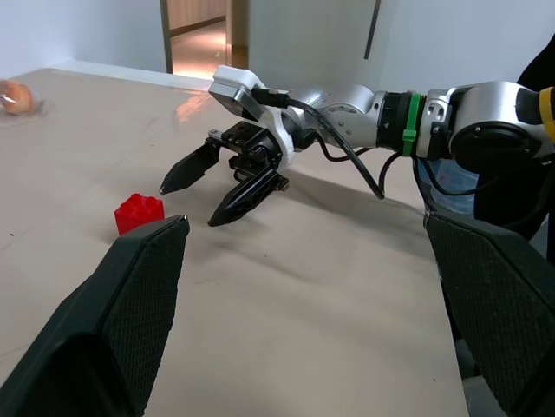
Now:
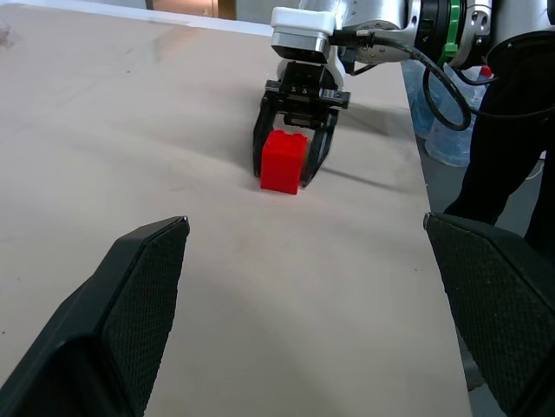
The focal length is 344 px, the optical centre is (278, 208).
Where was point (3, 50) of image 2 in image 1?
[37, 120]
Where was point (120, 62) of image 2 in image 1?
[144, 133]
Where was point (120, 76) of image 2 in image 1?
[143, 148]
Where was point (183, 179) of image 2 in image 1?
[203, 266]
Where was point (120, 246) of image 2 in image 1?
on the gripper
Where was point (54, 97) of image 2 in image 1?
[82, 172]
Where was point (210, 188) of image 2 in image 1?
[228, 277]
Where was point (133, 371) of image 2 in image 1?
on the gripper
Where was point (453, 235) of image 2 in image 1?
on the gripper
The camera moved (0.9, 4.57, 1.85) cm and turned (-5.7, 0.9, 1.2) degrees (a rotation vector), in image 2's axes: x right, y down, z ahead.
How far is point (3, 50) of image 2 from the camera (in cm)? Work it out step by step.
Match in image 1: (37, 120)
Lens distortion: too large to triangulate
Depth ≈ 47.2 cm
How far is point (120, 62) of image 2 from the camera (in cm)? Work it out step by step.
Match in image 1: (144, 133)
Lens distortion: small
Without the rotation = (144, 133) rotated by (5.7, -0.9, -1.2) degrees = (132, 99)
Shift in y = 99 − 62 = 37 px
Pixels from centre = 99 − 208 = -109 px
Depth = (focal length × move down − pixels from centre × move ahead) / shift = (344 × 4.57 − (-109) × 1.85) / 37 = (1572.08 − (-201.65)) / 37 = 1773.73 / 37 = 47.9 cm
